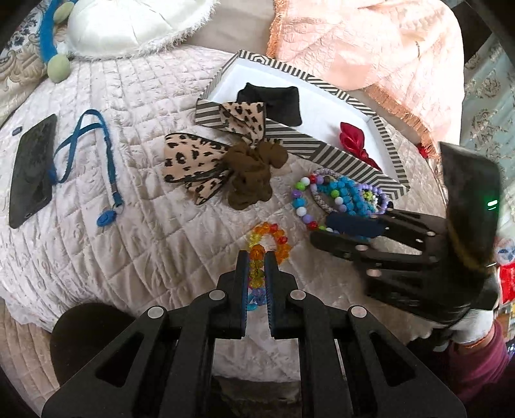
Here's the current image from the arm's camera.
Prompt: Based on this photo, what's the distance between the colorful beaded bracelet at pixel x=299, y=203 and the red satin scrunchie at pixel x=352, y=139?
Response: ~0.170 m

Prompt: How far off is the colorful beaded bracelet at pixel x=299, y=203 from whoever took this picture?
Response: ~0.190 m

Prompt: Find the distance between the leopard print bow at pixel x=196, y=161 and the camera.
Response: ~0.148 m

